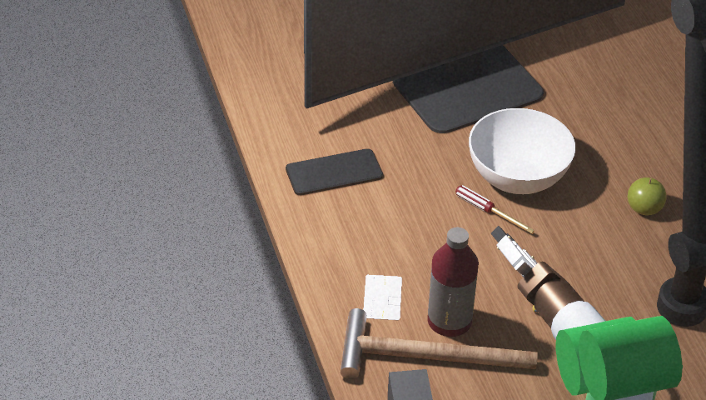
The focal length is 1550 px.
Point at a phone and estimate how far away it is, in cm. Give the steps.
Pixel: (334, 172)
Edges: (290, 180), (378, 163)
Size in pixels = √((378 − 290)² + (180 − 163)²) = 90 px
Physical size ≈ 14.6 cm
Distance from the camera = focal length × physical size / size in pixels = 1550 × 14.6 / 90 = 251.4 cm
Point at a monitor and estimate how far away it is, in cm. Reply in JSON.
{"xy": [431, 52], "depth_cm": 253.9}
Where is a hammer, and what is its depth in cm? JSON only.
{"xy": [421, 349], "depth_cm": 220.5}
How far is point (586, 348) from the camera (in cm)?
161.0
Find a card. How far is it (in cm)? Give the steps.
Pixel: (382, 297)
Edges: (365, 296), (400, 298)
Size in pixels = √((400 − 365)² + (298 − 296)²) = 35 px
Physical size ≈ 5.2 cm
Distance from the camera = focal length × physical size / size in pixels = 1550 × 5.2 / 35 = 230.3 cm
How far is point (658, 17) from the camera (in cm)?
279.5
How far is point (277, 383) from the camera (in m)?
3.033
